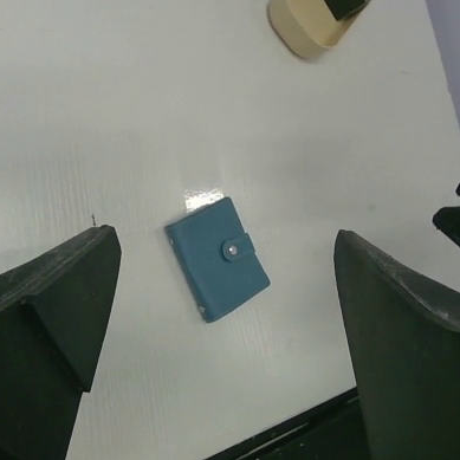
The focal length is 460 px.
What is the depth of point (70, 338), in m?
0.108
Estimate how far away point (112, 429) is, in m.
0.386
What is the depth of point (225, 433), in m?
0.441
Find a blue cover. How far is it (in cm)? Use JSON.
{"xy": [214, 250], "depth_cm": 45.9}
